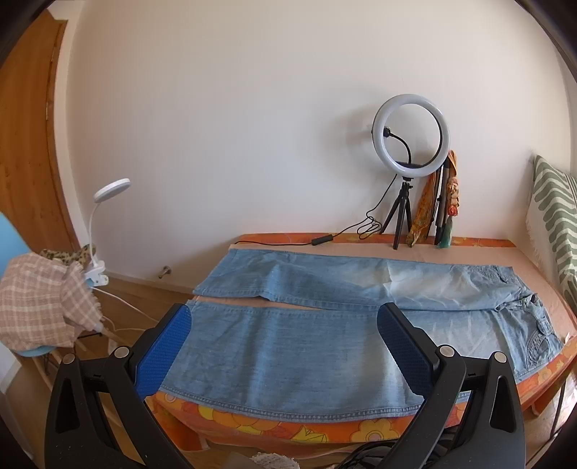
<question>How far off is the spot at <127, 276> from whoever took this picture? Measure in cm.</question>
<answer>112.2 centimeters.</answer>
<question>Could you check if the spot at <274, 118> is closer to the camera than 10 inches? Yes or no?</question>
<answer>No.</answer>
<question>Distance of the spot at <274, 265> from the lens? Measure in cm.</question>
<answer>52.6 centimeters.</answer>
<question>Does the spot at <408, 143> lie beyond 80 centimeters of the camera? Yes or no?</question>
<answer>No.</answer>
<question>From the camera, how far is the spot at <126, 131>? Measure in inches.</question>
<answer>28.0 inches.</answer>
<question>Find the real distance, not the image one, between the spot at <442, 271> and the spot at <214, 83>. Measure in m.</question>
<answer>0.918 meters.</answer>
